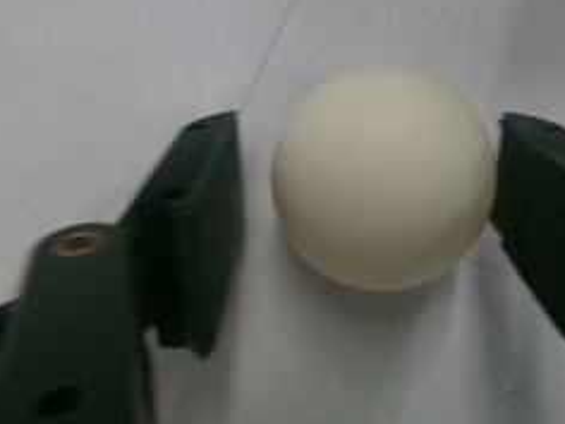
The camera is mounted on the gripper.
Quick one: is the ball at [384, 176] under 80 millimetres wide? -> Yes.
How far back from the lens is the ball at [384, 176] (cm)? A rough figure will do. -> 8
